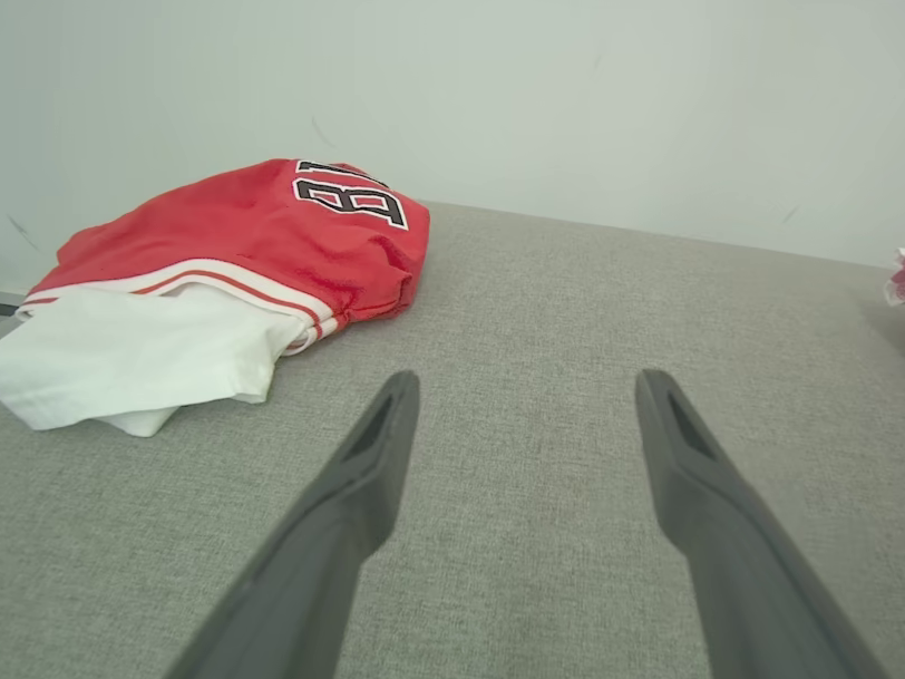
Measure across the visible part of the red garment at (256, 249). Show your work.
True span ≈ 19.0 cm
Opposite edges: (97, 226), (419, 274)
Span in pixels = √((419 - 97)² + (274 - 226)²) = 326 px
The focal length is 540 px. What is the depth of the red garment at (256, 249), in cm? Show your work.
Depth = focal length × true span / span in pixels = 540 × 19.0 / 326 = 31.5 cm
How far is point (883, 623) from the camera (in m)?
0.20
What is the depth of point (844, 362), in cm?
31.6
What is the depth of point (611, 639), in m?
0.19
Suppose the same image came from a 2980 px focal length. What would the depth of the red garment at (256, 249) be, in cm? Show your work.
Depth = focal length × true span / span in pixels = 2980 × 19.0 / 326 = 173.7 cm
